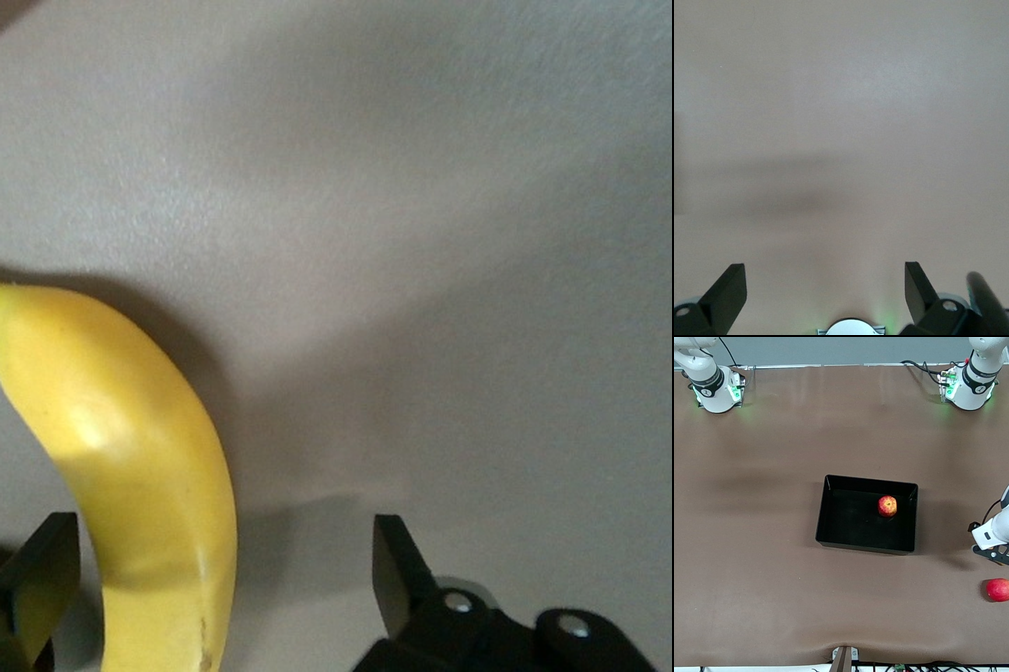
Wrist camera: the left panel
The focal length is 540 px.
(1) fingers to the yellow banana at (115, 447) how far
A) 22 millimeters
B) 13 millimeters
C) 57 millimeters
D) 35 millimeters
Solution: C) 57 millimeters
